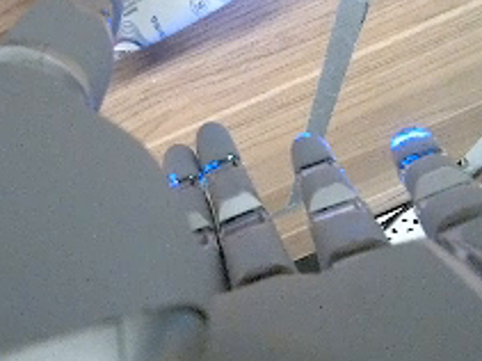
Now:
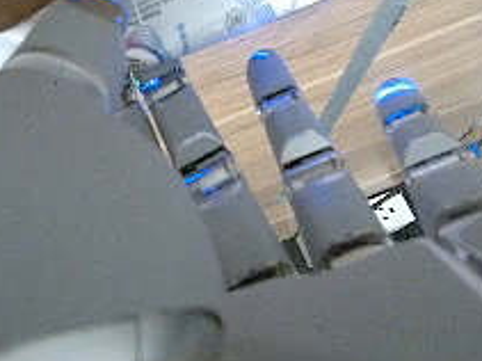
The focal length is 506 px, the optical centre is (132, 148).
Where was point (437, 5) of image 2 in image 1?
[403, 2]
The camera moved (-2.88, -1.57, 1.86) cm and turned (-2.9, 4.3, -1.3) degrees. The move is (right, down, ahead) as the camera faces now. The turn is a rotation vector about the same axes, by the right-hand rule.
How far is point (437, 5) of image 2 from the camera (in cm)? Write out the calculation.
In image 1: (403, 2)
Lens distortion: small, but non-square pixels can throw off triangulation
Estimated depth ≈ 25.3 cm
